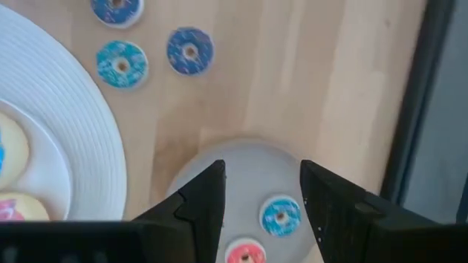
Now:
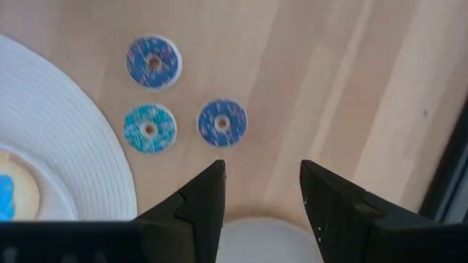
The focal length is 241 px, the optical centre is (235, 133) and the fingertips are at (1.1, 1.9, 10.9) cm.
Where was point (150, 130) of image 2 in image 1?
[123, 67]
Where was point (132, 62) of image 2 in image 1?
[95, 1]
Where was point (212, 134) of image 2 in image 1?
[181, 61]
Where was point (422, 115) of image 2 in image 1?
[384, 25]
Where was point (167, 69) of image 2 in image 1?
[129, 4]
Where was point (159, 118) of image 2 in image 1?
[128, 51]
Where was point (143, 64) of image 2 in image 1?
[106, 2]
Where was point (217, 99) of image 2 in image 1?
[181, 28]
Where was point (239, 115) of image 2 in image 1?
[205, 41]
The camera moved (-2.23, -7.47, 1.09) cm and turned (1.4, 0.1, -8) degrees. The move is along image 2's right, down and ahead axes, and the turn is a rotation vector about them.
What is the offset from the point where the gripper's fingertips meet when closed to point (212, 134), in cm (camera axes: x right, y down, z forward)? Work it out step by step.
In image 1: (181, 61)
Lens distortion: small
Without the rotation = (181, 61) rotated by (-1.4, -0.1, 8) degrees = (191, 61)
Disparity in y = 61 - 134 = -73 px
Pixels from centre = 61 - 133 = -72 px
Depth = (focal length × move down - pixels from centre × move ahead) / disparity = (241 × (-7.47) - (-72) × 1.09) / (-73) = (-1800.27 - (-78.48)) / (-73) = -1721.79 / (-73) = 23.6 cm
Right of the camera = (x - centre x) × depth / focal length = (212 - 235) × 23.6 / 241 = -2.3 cm
Down from the camera = (y - centre y) × depth / focal length = (134 - 133) × 23.6 / 241 = 0.1 cm
Offset = (right, down, depth) - fingertips = (-2.3, 0.1, 23.6) - (1.1, 1.9, 10.9) = (-3.4, -1.8, 12.7) cm
Between the fingers? no
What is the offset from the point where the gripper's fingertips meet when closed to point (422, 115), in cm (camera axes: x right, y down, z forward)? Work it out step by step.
In image 1: (384, 25)
Lens distortion: small
Without the rotation = (384, 25) rotated by (-1.4, -0.1, 8) degrees = (395, 54)
Disparity in y = 54 - 115 = -61 px
Pixels from centre = 54 - 133 = -79 px
Depth = (focal length × move down - pixels from centre × move ahead) / disparity = (241 × (-7.47) - (-79) × 1.09) / (-61) = (-1800.27 - (-86.11)) / (-61) = -1714.16 / (-61) = 28.1 cm
Right of the camera ≈ 22.2 cm
Down from the camera ≈ -2.1 cm
Offset = (right, down, depth) - fingertips = (22.2, -2.1, 28.1) - (1.1, 1.9, 10.9) = (21.1, -4.0, 17.2) cm
Between the fingers? no
